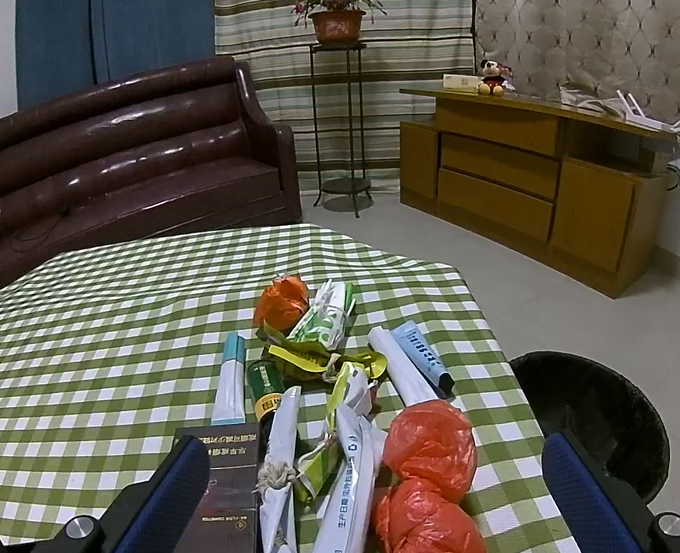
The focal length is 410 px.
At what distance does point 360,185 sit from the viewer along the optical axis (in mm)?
2298

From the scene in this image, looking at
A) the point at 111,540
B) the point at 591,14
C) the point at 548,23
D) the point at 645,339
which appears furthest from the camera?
the point at 548,23

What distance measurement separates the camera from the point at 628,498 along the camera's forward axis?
0.062m

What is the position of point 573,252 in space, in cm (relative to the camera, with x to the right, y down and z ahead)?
(90.8, -11.6, 143.3)

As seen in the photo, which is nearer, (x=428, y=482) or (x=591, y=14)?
(x=428, y=482)

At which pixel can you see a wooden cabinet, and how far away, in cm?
[537,182], 149.3 cm

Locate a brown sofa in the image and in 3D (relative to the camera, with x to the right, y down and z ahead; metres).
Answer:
(113, 168), at (-1.164, -0.576, 1.842)

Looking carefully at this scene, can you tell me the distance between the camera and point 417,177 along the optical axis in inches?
83.02

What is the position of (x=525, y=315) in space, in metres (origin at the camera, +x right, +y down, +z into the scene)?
(0.627, 0.122, 1.292)

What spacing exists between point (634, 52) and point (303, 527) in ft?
6.668

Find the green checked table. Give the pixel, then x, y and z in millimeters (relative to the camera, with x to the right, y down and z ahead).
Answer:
(32,384), at (-286, 86, 292)

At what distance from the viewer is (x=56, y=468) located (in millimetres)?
212

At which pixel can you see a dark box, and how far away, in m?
(220, 497), 0.175 m

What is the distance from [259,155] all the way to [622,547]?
2228 millimetres

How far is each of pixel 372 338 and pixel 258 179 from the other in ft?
5.744

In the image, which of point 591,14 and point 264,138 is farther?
point 264,138

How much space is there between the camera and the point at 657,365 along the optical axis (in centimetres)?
99.9

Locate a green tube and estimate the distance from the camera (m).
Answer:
(264, 390), 0.243 m

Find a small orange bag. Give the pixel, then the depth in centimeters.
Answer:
(282,303), 31.4 centimeters

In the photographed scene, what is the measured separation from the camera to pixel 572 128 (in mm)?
1318

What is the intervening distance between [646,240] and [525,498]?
165.7 centimetres

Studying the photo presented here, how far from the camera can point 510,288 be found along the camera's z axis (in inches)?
56.98

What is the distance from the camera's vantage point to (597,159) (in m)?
1.329
